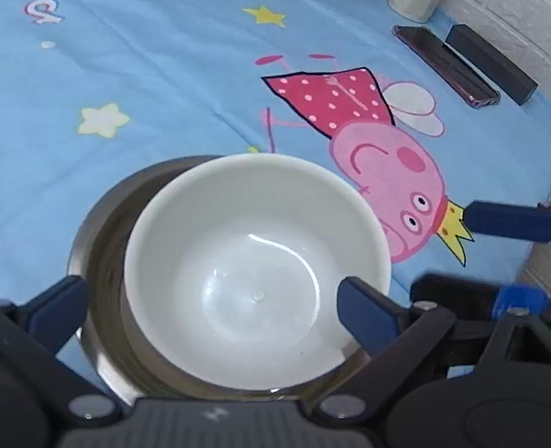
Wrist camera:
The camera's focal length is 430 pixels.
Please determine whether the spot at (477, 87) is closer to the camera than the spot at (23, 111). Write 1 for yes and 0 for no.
0

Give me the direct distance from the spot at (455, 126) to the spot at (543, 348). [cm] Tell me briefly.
The estimated distance from the spot at (543, 348) to the spot at (455, 126) is 37.8 cm.

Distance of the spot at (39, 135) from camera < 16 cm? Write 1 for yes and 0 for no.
0

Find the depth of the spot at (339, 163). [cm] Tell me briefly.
Seen from the camera, the spot at (339, 163) lies at a depth of 31.8 cm.

